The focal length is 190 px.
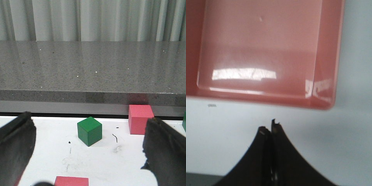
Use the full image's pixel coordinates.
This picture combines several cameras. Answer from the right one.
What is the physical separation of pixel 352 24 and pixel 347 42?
0.033m

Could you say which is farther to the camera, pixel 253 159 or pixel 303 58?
pixel 303 58

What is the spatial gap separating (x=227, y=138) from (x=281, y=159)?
302 mm

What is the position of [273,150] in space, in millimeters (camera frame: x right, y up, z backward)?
(-3, -28, -94)

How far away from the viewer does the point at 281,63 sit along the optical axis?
35.9cm

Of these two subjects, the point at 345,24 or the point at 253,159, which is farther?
the point at 345,24

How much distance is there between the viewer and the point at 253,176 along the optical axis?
6.7 centimetres

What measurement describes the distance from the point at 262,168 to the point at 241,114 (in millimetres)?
295

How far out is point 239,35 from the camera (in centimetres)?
35.6

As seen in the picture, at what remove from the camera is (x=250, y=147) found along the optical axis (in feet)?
0.289

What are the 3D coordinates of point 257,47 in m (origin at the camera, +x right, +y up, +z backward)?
(-0.041, 0.086, -0.358)

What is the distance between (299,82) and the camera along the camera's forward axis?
1.181 ft

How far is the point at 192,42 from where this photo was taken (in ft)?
1.043

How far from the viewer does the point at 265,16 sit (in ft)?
1.179

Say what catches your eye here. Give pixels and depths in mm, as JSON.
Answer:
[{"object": "pink bin", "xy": [326, 58], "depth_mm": 300}]

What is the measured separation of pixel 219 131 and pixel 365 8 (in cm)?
36.3

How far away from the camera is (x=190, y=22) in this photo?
11.99 inches
